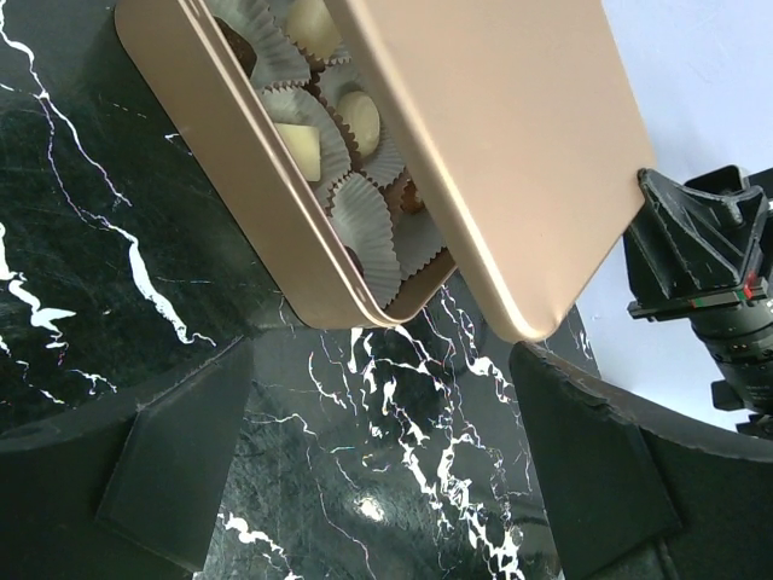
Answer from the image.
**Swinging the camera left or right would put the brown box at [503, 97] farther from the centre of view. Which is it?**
left

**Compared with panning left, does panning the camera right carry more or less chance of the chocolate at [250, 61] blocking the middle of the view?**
less

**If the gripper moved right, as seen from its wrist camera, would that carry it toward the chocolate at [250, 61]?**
no

